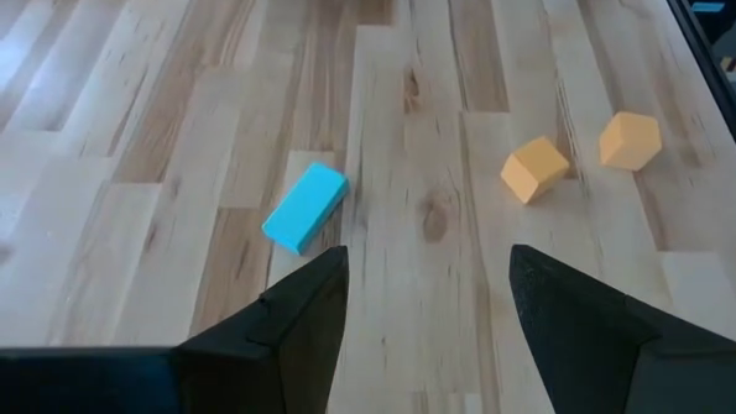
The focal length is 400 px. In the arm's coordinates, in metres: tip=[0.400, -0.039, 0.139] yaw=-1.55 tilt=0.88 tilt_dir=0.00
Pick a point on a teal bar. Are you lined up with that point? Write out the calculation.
Teal bar: pixel (304, 205)
Going straight down, the gripper lands at: (410, 355)
Gap right in the image ≈ -0.070 m
Gap up in the image ≈ 0.090 m
Image right, in the arm's axes = (cos(yaw), sin(yaw)) = (cos(-1.55), sin(-1.55)) = (0.021, -1.000)
Image up, in the arm's axes = (-sin(yaw), cos(yaw)) = (1.000, 0.021)
Move = gap right × image right + gap up × image up = -0.070 × (0.021, -1.000) + 0.090 × (1.000, 0.021) = (0.089, 0.072) m
Goal = tip + move = (0.400, -0.039) + (0.089, 0.072) = (0.489, 0.033) m
Length of the move = √(0.089² + 0.072²) = 0.114 m
Lined up (within 0.02 m)? 0.114 ≥ 0.02, so no
